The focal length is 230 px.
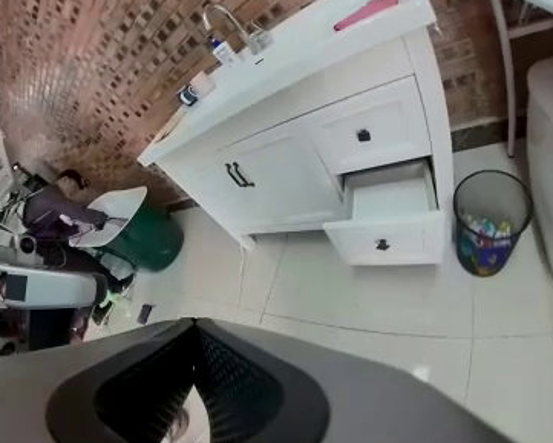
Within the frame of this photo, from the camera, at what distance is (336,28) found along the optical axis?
18.39 inches

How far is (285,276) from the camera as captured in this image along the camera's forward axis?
1.131 metres

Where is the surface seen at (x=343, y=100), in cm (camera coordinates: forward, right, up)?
(53.2, 17.3, 28.2)

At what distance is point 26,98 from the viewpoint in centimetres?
114.2

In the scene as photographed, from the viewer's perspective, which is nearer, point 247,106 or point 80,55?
point 247,106

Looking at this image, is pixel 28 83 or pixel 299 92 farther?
pixel 28 83

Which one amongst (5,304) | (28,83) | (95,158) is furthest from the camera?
(95,158)

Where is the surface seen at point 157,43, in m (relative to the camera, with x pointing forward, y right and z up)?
(0.843, -0.522, 0.881)

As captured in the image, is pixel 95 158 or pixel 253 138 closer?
pixel 253 138

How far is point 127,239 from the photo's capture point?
134.7 centimetres

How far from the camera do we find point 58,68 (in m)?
0.919

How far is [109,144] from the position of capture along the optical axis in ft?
5.020

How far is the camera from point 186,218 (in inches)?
77.42

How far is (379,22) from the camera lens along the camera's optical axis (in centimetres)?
34.6

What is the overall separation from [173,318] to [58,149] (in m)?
2.290

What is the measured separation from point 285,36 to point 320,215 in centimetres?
67.7

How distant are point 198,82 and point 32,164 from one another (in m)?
3.539

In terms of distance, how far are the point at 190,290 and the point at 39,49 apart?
6.598ft

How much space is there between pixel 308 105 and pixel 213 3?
67.0 cm

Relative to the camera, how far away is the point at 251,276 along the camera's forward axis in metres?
1.224

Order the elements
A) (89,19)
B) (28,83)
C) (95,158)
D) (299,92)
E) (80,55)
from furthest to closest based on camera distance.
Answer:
(95,158) → (28,83) → (80,55) → (89,19) → (299,92)

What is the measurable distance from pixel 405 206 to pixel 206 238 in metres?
1.270

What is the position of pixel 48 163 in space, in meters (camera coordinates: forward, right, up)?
(2.048, -2.984, 0.789)
